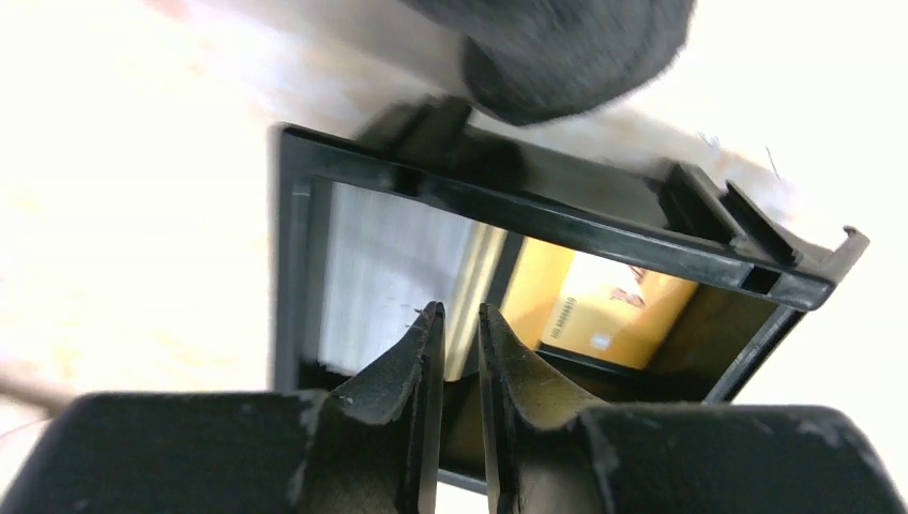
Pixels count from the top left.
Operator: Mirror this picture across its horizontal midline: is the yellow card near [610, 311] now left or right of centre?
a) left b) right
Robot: b
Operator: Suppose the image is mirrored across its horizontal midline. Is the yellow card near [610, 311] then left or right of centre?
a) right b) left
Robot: a
